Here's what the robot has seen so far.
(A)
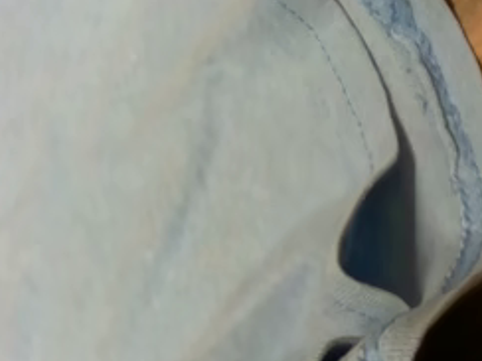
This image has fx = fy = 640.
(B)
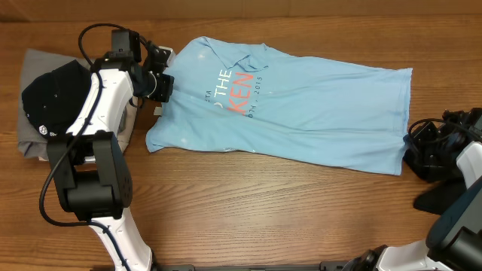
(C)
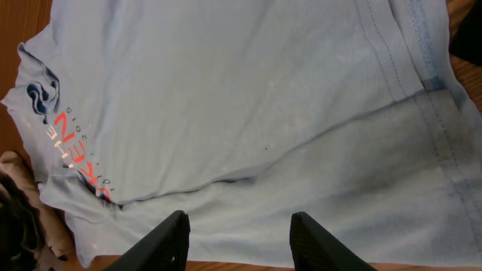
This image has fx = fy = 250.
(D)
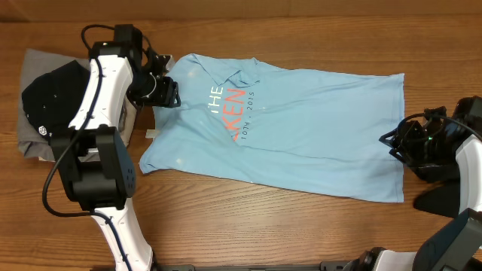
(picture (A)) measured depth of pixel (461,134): 12.9cm
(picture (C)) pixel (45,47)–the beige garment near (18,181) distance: 38.9cm
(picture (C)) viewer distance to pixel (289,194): 21.7cm
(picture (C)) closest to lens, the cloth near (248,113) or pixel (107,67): The cloth near (248,113)
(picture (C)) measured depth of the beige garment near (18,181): 56.3cm
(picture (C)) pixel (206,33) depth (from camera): 20.6cm
